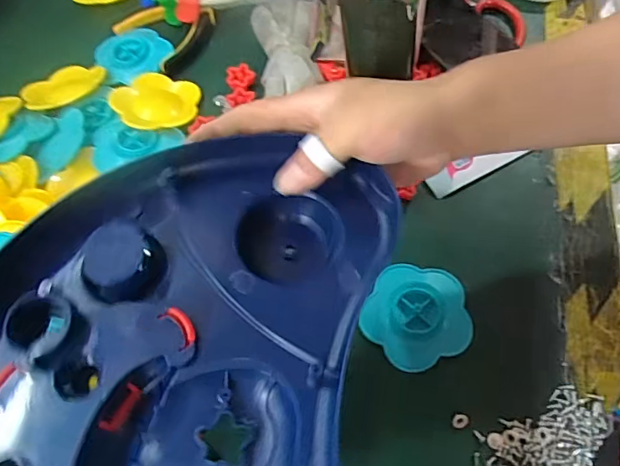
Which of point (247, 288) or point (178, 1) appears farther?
point (178, 1)

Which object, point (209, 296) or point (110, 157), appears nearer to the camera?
point (209, 296)

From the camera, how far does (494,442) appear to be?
33.9 centimetres

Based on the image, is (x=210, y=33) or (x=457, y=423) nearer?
(x=457, y=423)

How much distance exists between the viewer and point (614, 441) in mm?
317

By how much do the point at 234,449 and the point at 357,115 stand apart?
0.560ft

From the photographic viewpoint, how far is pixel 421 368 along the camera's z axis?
36.3 cm

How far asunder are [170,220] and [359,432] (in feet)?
0.626

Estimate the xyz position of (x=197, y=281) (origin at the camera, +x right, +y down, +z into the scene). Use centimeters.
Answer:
(-5.9, 2.5, 26.7)

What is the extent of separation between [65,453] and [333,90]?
212mm

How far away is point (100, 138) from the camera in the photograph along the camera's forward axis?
0.465 metres

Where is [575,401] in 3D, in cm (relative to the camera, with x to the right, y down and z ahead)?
(17.9, 11.3, 34.6)

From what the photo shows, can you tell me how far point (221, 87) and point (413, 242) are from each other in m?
0.240

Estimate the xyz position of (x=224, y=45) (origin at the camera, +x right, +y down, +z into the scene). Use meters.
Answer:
(-0.084, -0.185, 0.507)

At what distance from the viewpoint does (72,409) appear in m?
0.234

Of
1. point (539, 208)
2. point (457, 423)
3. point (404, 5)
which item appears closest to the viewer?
point (404, 5)

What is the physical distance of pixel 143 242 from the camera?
259mm

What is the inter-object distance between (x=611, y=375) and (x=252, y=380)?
258 mm

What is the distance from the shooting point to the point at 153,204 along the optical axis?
0.286 metres

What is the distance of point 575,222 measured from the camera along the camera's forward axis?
405mm

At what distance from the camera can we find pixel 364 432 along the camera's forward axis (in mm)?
347

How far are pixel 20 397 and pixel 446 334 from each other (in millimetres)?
265

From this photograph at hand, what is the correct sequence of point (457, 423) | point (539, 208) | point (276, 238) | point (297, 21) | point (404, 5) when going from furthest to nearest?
1. point (297, 21)
2. point (539, 208)
3. point (457, 423)
4. point (276, 238)
5. point (404, 5)
